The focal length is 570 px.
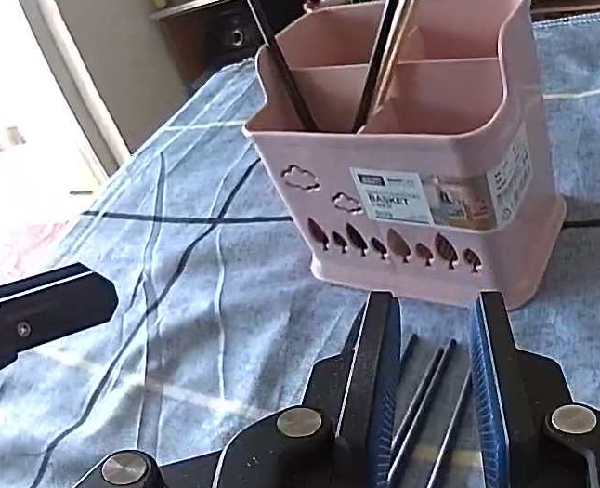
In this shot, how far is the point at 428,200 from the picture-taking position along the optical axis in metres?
0.261

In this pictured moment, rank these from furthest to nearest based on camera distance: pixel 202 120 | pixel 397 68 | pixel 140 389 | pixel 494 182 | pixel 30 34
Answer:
pixel 30 34
pixel 202 120
pixel 140 389
pixel 397 68
pixel 494 182

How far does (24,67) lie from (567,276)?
5.068ft

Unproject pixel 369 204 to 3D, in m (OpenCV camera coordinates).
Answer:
(0.035, -0.020, 0.289)

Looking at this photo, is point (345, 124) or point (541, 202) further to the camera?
point (345, 124)

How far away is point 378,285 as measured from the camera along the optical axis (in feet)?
1.083

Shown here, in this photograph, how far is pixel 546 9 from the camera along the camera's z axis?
130.7cm

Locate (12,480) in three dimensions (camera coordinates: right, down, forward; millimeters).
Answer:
(-195, 156, 319)

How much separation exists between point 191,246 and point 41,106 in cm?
132.7

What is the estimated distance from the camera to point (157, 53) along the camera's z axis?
154.1cm

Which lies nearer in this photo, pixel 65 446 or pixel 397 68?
pixel 397 68

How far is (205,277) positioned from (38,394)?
0.157 m

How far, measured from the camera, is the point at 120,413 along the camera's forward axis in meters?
0.332

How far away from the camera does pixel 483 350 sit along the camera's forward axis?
0.099 metres

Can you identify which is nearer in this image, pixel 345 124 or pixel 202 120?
pixel 345 124

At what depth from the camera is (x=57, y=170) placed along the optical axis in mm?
2263

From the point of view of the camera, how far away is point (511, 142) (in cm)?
23.9

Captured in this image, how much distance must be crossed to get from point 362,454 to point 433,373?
202 millimetres

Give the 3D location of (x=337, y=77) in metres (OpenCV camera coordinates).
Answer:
(0.019, -0.089, 0.299)

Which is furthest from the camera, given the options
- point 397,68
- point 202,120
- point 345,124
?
point 202,120

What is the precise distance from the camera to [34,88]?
1459mm

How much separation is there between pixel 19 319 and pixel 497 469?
0.514ft

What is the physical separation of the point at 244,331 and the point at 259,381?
0.137 ft
